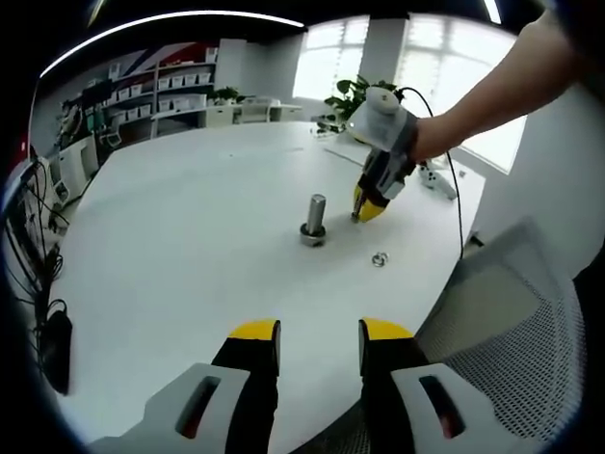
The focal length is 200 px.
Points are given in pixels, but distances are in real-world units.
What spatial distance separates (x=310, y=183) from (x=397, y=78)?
2735 millimetres

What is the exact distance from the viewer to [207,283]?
20.8 cm

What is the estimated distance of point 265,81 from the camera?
3.934m

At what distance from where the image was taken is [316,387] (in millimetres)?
133

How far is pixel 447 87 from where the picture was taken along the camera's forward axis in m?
1.615

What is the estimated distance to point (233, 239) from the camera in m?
0.272

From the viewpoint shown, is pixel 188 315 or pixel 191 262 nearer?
pixel 188 315

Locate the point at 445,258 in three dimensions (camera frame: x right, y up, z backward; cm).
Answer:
(24.9, -5.5, -29.0)

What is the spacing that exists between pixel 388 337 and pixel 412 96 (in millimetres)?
2978

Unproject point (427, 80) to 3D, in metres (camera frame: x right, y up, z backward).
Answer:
(1.577, 1.934, -1.766)

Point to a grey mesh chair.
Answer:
(516, 314)

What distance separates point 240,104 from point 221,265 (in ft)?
10.170

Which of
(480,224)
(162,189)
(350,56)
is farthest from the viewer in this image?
(350,56)

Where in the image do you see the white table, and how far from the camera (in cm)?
[189,246], 24.9 cm

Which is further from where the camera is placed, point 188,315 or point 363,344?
point 188,315

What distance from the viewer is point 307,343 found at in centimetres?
16.9

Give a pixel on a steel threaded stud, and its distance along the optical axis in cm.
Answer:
[314,218], 26.1 cm

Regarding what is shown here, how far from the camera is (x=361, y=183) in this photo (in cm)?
32.4

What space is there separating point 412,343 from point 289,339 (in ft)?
0.419

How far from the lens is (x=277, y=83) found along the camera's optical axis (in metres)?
3.743
